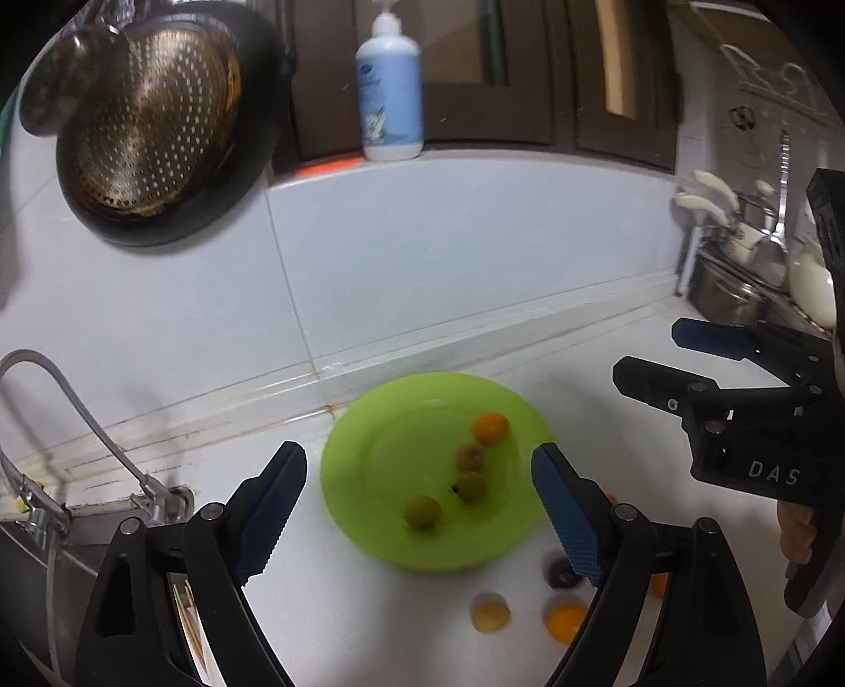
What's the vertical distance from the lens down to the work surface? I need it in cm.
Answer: 26.6
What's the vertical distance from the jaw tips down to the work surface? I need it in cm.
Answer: 15.8
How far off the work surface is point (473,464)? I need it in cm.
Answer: 2.5
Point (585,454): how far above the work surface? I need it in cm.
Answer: 0.0
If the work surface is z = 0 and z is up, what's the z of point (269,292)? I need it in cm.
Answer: 15.2
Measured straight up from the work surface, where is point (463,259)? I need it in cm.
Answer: 13.7
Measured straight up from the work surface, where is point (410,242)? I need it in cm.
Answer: 16.6
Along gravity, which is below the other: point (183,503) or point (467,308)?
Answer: point (183,503)
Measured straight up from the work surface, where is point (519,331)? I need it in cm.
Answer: 2.8
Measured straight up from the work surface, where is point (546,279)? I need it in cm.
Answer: 9.0
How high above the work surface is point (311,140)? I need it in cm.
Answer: 28.4
